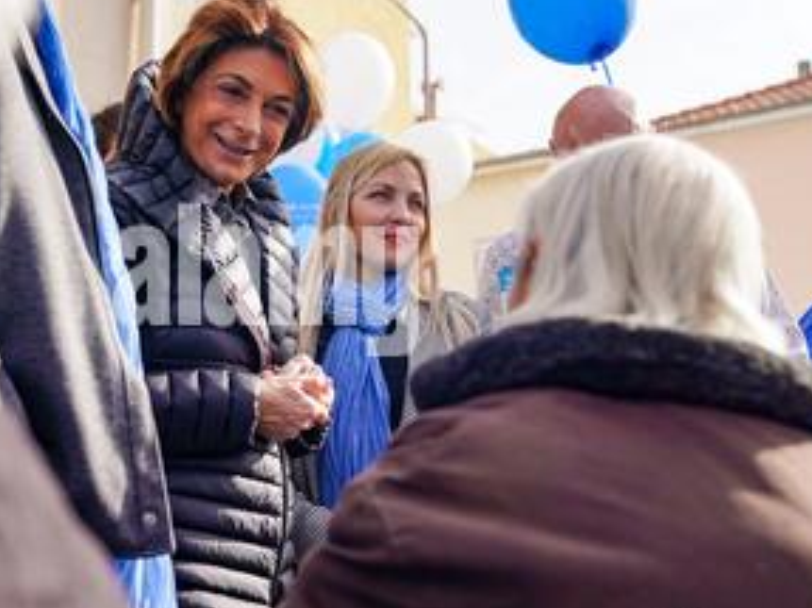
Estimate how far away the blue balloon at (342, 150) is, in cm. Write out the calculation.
Endpoints: (321, 177), (378, 134)
Physical span ≈ 37.8 cm
Span in pixels = √((378 - 321)² + (177 - 134)²) = 71 px
Focal length ≈ 1200 px
Distance from the camera = focal length · physical span / span in pixels = 1200 · 37.8 / 71 = 638.9 cm
